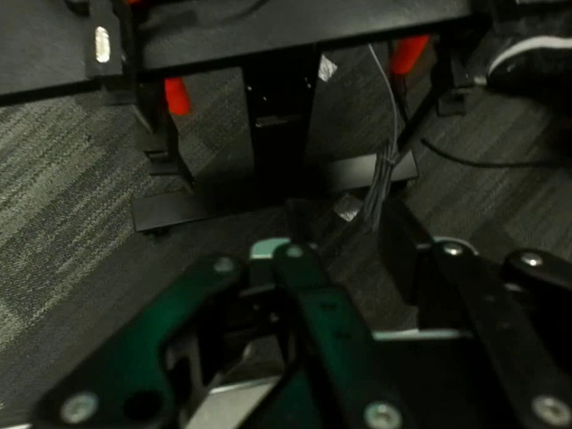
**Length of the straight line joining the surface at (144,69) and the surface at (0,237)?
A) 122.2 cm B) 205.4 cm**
A

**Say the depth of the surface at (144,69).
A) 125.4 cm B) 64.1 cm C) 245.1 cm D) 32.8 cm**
D

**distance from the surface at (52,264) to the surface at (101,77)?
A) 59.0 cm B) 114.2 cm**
B

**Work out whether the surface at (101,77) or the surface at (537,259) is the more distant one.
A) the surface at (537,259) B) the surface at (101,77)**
B

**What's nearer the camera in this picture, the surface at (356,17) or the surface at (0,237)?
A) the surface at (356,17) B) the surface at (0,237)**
A

